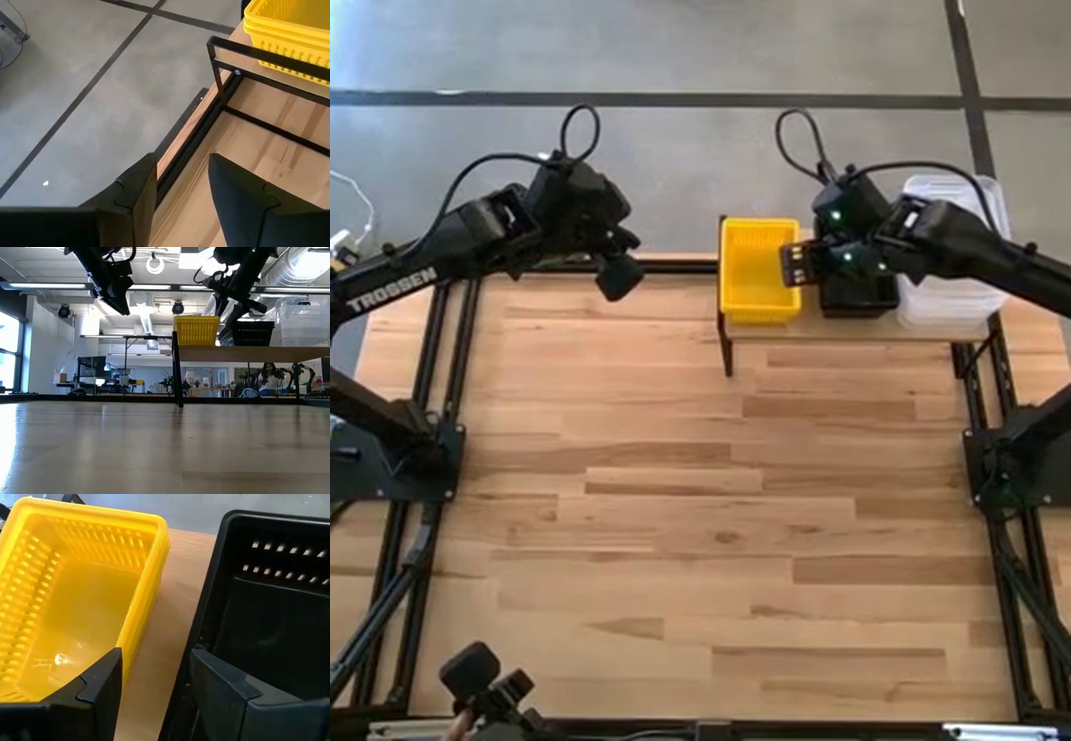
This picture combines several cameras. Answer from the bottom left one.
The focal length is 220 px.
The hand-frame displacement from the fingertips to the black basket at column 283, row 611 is 96 millimetres to the right, 4 millimetres up and 56 millimetres forward.
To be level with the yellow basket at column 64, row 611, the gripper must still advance 94 millimetres.
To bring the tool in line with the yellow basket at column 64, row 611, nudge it left.
